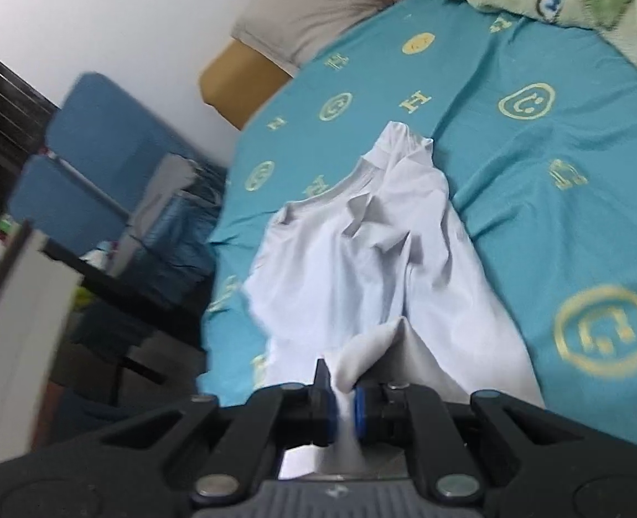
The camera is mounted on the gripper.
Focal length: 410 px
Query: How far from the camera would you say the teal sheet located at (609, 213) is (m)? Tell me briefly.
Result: Its depth is about 0.286 metres.
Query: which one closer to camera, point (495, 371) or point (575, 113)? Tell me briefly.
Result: Point (495, 371) is the nearer one.
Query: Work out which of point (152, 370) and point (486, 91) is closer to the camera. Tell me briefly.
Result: I'd say point (486, 91).
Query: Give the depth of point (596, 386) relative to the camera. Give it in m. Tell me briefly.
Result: Maybe 0.219 metres.
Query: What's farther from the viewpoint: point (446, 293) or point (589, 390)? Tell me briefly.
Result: Point (446, 293), it's more distant.
